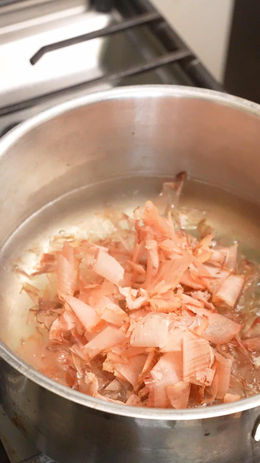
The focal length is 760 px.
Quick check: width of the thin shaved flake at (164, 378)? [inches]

roughly 0.7 in

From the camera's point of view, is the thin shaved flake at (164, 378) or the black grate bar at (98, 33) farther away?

the black grate bar

